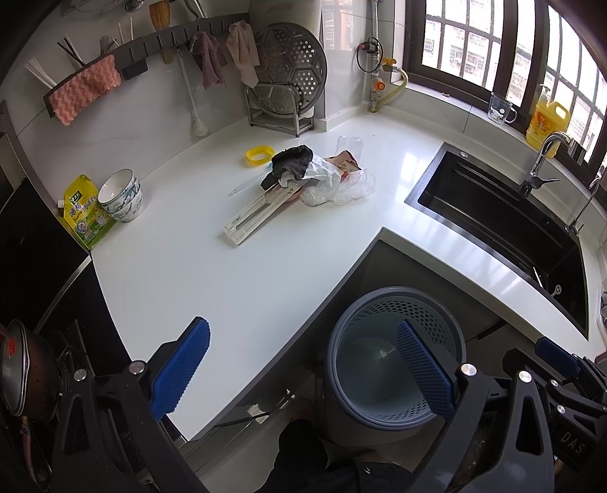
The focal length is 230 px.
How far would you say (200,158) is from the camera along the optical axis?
2.011 ft

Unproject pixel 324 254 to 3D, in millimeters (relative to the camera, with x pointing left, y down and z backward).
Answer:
(-35, 1, -388)

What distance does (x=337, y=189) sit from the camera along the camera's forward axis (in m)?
0.434

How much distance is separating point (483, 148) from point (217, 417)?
102.4cm

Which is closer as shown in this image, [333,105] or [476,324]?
[476,324]

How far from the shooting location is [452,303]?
1.432ft

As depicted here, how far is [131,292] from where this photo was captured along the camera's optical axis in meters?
0.357

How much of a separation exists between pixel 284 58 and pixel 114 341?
784 millimetres

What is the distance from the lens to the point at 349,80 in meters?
0.610

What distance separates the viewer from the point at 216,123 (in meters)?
0.622

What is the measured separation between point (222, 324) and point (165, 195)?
0.405 metres

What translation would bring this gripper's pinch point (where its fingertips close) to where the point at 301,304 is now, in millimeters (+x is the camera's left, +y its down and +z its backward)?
(2, 40, -208)

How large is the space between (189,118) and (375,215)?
58.9 cm

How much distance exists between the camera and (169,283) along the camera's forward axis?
367 millimetres

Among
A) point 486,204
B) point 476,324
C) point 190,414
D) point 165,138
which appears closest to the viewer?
point 190,414

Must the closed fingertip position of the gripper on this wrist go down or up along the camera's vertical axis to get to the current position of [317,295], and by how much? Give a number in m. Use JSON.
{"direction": "down", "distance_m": 0.027}

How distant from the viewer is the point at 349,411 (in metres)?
0.298

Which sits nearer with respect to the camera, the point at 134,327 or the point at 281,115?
the point at 134,327

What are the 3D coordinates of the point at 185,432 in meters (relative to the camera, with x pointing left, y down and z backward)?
(0.166, 0.250, -0.222)

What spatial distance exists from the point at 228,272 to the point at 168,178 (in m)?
0.412

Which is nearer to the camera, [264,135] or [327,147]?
[327,147]

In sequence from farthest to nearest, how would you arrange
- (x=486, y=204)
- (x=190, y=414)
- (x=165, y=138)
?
1. (x=486, y=204)
2. (x=165, y=138)
3. (x=190, y=414)

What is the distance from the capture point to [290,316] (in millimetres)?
328

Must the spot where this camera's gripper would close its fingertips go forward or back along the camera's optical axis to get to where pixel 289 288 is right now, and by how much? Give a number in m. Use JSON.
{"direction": "forward", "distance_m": 0.224}

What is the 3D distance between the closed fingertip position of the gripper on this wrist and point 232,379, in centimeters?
22.1

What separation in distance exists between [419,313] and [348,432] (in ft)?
1.132

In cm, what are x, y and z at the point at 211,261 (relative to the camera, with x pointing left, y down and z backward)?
(16.3, 1.4, -39.0)
